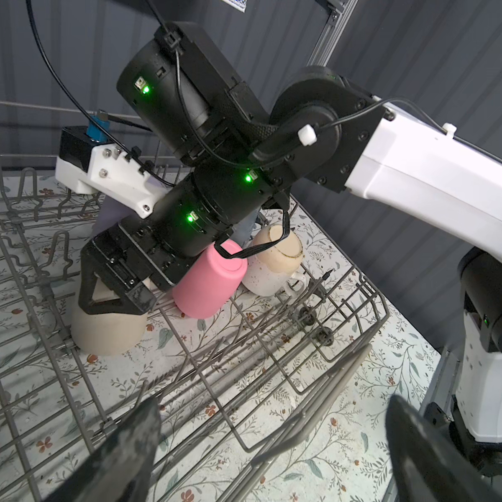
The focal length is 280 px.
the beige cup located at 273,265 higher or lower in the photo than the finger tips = higher
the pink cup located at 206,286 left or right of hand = left
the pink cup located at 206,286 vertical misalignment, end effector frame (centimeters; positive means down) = 11.3
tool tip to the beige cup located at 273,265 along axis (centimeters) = 32.6
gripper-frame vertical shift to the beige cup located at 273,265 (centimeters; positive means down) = 13.0
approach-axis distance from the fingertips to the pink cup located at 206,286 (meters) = 0.245
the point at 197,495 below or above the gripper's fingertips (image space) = below
